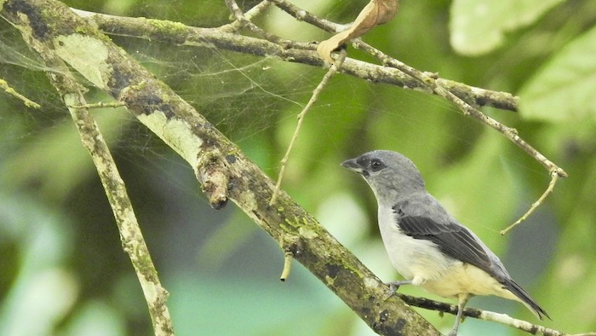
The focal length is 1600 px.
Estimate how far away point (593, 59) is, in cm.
56.3
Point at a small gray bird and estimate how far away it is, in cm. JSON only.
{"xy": [432, 239], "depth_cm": 74.8}
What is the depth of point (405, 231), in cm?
75.6
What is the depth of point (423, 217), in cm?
75.4
